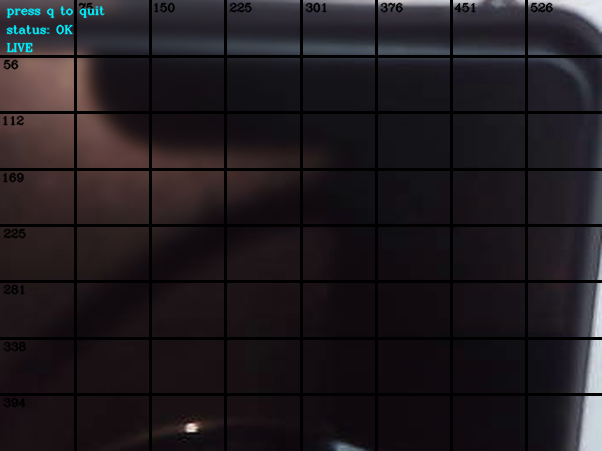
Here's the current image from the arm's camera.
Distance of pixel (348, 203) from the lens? Approx. 7.1 cm
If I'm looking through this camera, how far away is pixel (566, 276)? Approx. 7.1 cm
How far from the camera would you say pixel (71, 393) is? Approx. 7.8 cm
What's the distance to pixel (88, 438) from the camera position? Approx. 7.8 cm
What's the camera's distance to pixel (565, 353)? Approx. 7.3 cm
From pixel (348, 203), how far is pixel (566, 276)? Approx. 2.1 cm
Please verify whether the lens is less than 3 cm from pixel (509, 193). No
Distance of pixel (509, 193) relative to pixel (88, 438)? Approx. 4.7 cm
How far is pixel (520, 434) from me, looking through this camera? Approx. 7.5 cm
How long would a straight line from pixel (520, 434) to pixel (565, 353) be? Approx. 0.9 cm
